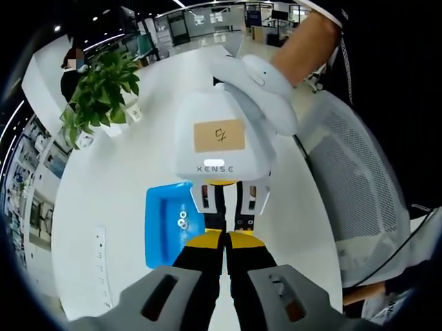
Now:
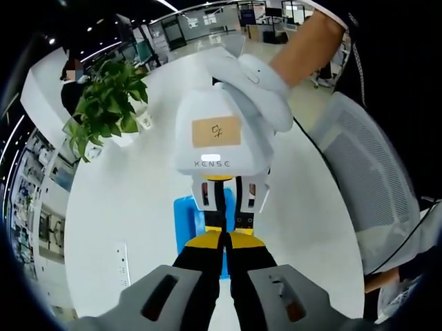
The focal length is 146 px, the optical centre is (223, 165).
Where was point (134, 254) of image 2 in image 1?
[112, 241]
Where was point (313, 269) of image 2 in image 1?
hidden
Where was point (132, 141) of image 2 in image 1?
[121, 131]
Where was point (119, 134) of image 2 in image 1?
[108, 124]
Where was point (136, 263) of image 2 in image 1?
[113, 249]
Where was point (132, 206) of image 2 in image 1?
[114, 194]
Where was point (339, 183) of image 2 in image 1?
[322, 187]
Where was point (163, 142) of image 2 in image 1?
[149, 134]
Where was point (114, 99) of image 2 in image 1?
[105, 90]
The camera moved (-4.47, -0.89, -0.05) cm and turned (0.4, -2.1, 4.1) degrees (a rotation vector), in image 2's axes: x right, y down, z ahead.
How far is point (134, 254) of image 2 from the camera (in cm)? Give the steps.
In image 1: (112, 241)
Lens distortion: too large to triangulate
Depth ≈ 27.8 cm
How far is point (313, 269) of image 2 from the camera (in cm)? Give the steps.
In image 1: hidden, so can't triangulate
Depth ≈ 19.6 cm
